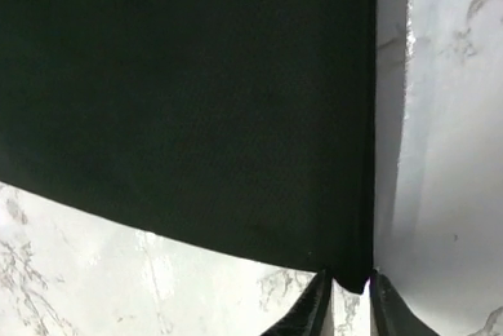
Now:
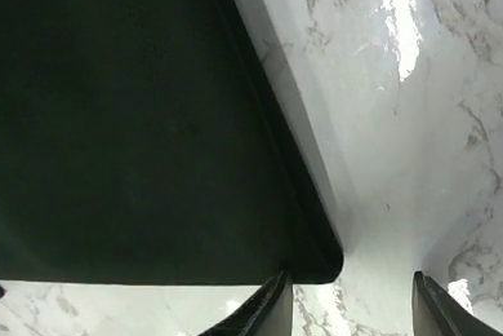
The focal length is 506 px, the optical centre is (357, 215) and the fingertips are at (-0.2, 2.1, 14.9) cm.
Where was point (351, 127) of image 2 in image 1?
[451, 148]
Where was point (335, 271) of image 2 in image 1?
[362, 280]
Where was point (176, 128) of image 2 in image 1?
[249, 90]
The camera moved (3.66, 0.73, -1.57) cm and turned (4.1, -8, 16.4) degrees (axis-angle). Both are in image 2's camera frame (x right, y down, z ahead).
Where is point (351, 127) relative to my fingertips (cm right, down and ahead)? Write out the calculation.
Match in image 1: (451, 148)
Lens distortion: small
With the camera's turn undone = (451, 148) rotated by (-4.1, 8, -16.4) degrees = (506, 148)
Disparity in x = 506 - 351 = 155 px
Pixels from centre = 506 - 357 = 149 px
Depth = (focal length * move right - pixels from centre * move ahead) / disparity = (506 * 3.66 - 149 * (-1.57)) / 155 = (1851.96 - (-233.93)) / 155 = 2085.89 / 155 = 13.5 cm
Right of the camera = (x - centre x) * depth / focal length = (351 - 357) * 13.5 / 506 = -0.2 cm
Down from the camera = (y - centre y) * depth / focal length = (127 - 215) * 13.5 / 506 = -2.3 cm
Offset = (right, down, depth) - fingertips = (-0.2, -2.3, 13.5) - (-0.2, 2.1, 14.9) = (0.0, -4.4, -1.4) cm
Would the fingertips close on that exact spot? no
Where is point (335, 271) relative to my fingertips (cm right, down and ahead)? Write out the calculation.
Match in image 1: (362, 280)
Lens distortion: small
With the camera's turn undone = (362, 280) rotated by (-4.1, 8, -16.4) degrees = (457, 304)
Disparity in x = 457 - 335 = 122 px
Pixels from centre = 457 - 357 = 100 px
Depth = (focal length * move right - pixels from centre * move ahead) / disparity = (506 * 3.66 - 100 * (-1.57)) / 122 = (1851.96 - (-157)) / 122 = 2008.96 / 122 = 16.5 cm
Right of the camera = (x - centre x) * depth / focal length = (335 - 357) * 16.5 / 506 = -0.7 cm
Down from the camera = (y - centre y) * depth / focal length = (271 - 215) * 16.5 / 506 = 1.8 cm
Offset = (right, down, depth) - fingertips = (-0.7, 1.8, 16.5) - (-0.2, 2.1, 14.9) = (-0.5, -0.3, 1.6) cm
Would the fingertips close on that exact spot? maybe
